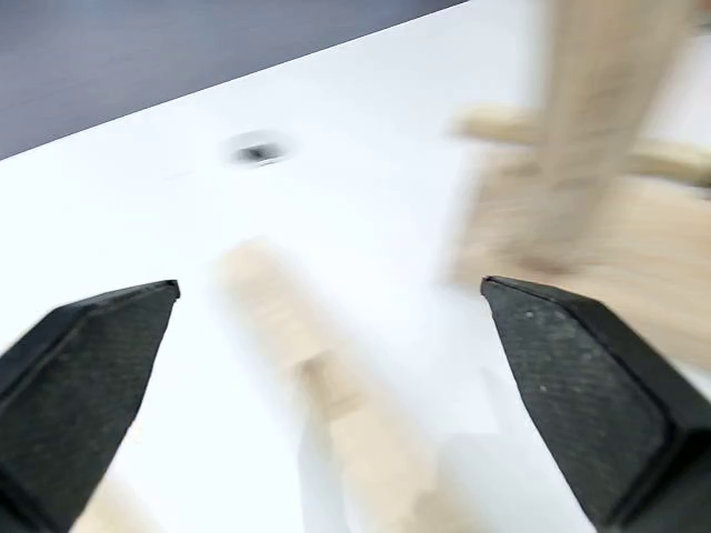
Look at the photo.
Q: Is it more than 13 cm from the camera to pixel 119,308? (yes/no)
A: No
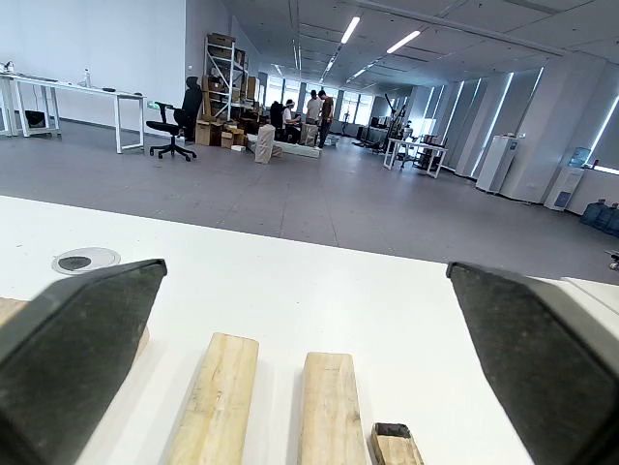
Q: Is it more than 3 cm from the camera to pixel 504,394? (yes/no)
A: Yes
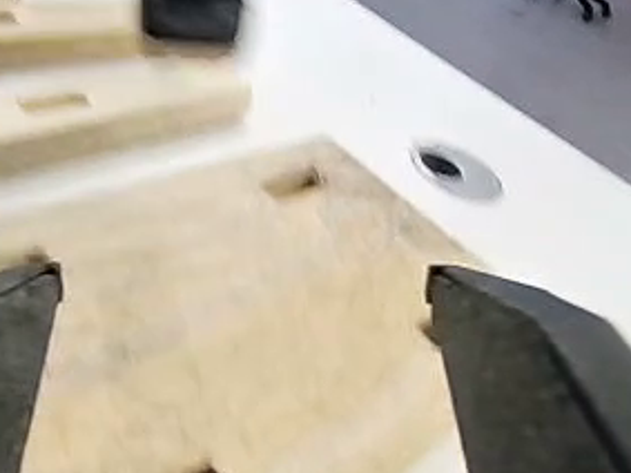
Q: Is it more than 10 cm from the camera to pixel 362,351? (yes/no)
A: Yes
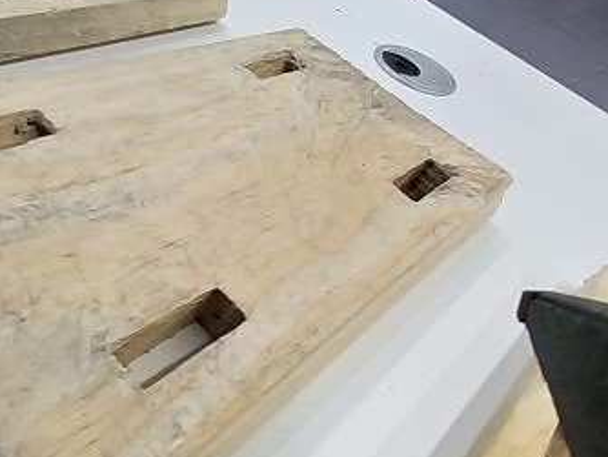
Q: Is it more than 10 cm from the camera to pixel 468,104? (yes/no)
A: Yes
